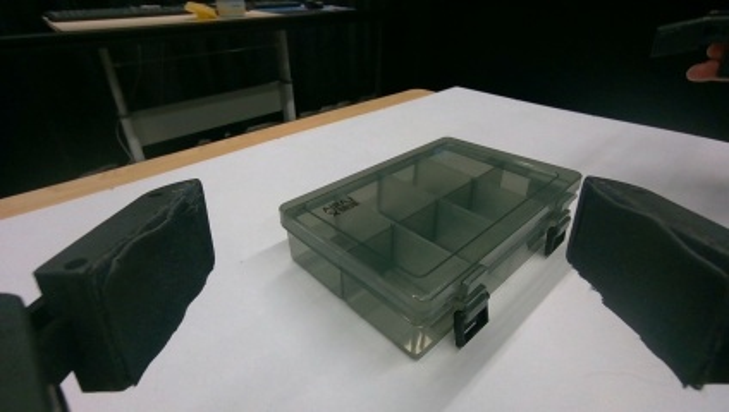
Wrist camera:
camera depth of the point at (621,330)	227 millimeters
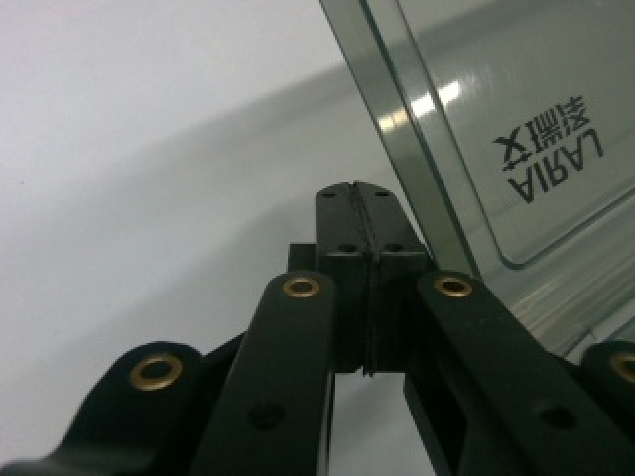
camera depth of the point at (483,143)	125 millimeters
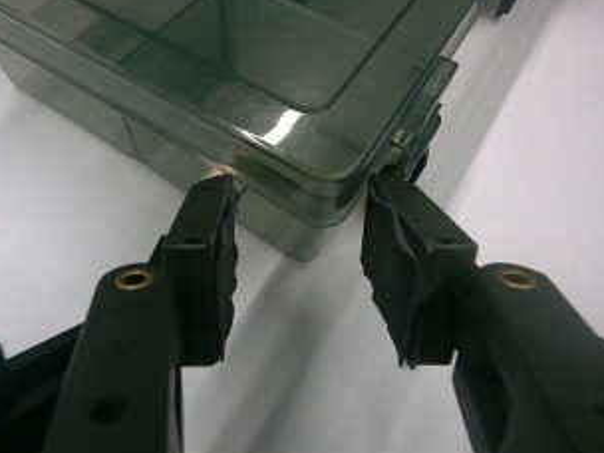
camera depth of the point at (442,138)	159 millimeters
